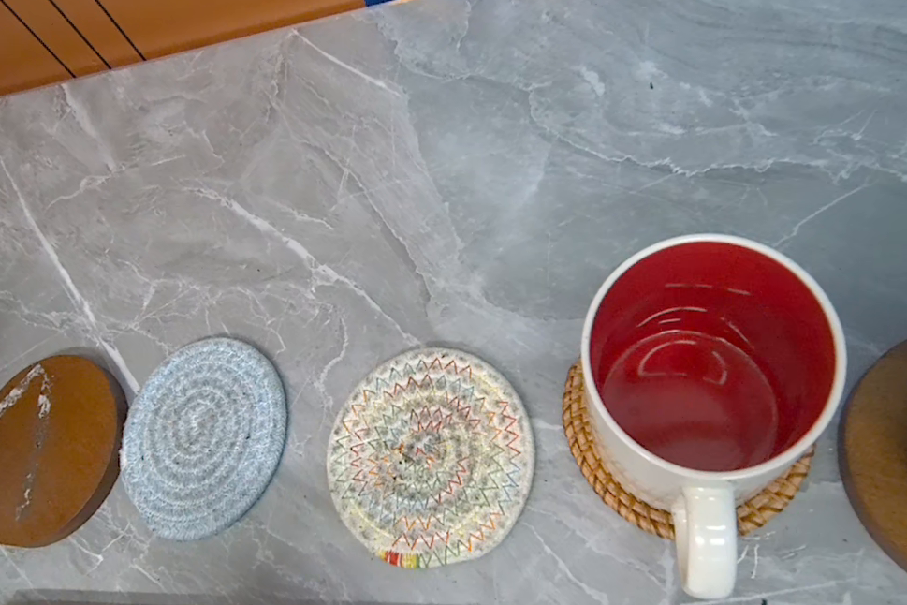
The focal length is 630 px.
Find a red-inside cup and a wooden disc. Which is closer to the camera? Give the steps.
Red-inside cup: at (717, 339), depth ≈ 28.5 cm
Wooden disc: at (50, 429), depth ≈ 38.2 cm
Comparison: 28.5 < 38.2
Answer: red-inside cup
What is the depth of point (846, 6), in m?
0.352
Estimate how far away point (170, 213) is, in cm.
43.7
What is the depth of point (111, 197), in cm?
45.9
